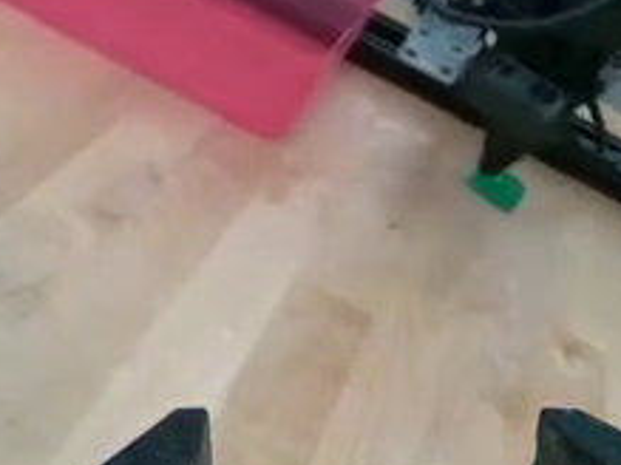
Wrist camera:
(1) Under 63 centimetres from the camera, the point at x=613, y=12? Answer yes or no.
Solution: Yes.
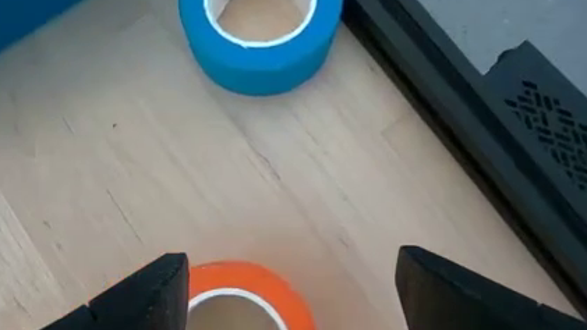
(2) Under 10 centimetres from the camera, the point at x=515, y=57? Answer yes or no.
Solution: No.
